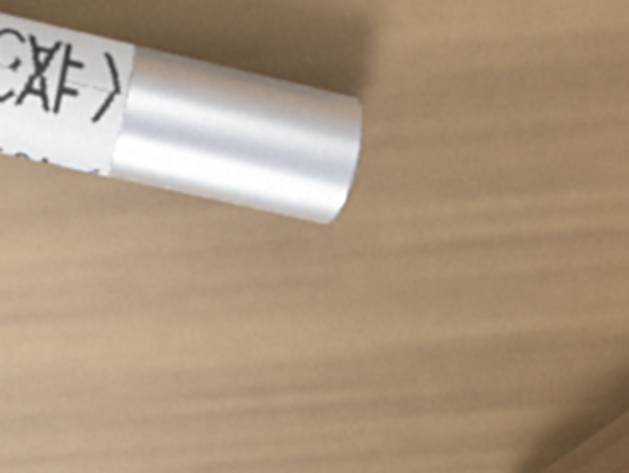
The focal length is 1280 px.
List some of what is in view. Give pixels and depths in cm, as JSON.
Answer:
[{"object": "battery", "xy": [119, 109], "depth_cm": 13.1}]

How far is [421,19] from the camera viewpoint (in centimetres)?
14.4

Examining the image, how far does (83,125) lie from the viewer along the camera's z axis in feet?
0.431

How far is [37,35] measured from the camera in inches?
5.18

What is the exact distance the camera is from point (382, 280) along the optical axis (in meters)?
0.163

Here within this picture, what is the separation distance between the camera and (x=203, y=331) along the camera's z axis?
16.5cm

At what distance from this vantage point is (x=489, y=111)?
0.151m
